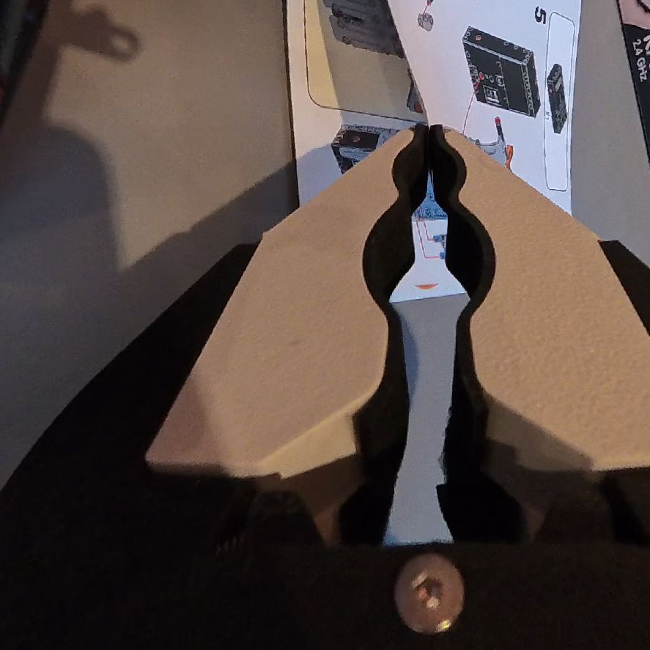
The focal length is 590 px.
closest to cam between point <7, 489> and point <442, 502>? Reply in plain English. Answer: For point <7, 489> versus point <442, 502>, closer to the camera is point <7, 489>.
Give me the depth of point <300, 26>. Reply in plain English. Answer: Relative to the camera, point <300, 26> sits at a depth of 16.9 cm.
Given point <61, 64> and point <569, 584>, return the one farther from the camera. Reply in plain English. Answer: Of point <61, 64> and point <569, 584>, the one sitting further away is point <61, 64>.
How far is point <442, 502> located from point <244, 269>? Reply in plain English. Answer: As the crow flies, point <442, 502> to point <244, 269> is 12.1 cm.
